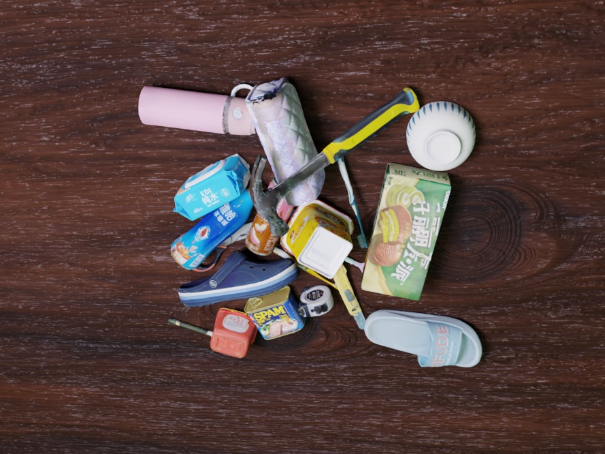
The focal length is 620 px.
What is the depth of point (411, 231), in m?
1.103
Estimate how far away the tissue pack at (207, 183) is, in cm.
112.7
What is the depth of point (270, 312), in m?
1.256
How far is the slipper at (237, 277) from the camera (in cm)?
122.3
